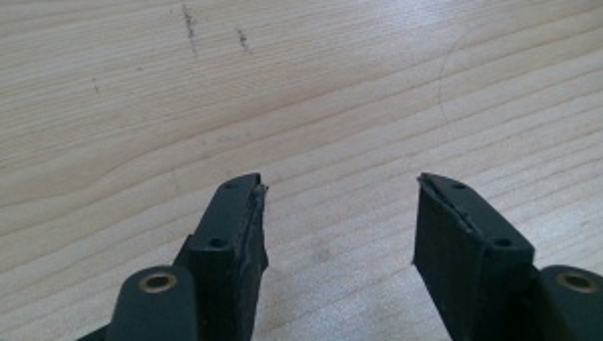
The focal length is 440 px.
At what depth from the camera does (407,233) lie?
0.465 feet

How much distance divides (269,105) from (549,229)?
10.7cm

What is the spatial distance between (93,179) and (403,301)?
4.54 inches

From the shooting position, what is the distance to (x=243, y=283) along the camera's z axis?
7.8 centimetres

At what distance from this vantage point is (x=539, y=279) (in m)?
0.070

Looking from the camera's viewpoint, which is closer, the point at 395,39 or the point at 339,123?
the point at 339,123

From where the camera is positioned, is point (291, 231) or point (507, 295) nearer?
point (507, 295)

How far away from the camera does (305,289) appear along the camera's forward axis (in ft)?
0.437

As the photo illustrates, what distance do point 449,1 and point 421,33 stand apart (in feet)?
0.083

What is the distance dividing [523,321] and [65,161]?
6.15 inches

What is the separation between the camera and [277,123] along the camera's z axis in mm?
166

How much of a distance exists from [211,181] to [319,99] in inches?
2.08

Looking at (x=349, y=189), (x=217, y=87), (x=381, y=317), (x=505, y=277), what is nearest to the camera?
(x=505, y=277)

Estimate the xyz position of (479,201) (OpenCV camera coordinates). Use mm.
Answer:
(35, 6, 86)

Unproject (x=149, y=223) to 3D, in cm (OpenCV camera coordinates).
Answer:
(-5.2, 1.8, 14.6)

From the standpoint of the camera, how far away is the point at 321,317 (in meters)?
0.129

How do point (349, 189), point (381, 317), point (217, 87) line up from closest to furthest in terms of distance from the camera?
point (381, 317) → point (349, 189) → point (217, 87)

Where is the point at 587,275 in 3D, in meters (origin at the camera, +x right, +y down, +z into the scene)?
(0.046, 0.017, 0.069)

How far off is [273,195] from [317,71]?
0.059m

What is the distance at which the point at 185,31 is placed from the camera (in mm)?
193

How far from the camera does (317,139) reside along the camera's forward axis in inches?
6.35

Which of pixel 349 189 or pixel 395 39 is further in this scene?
pixel 395 39

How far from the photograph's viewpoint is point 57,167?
0.159 m
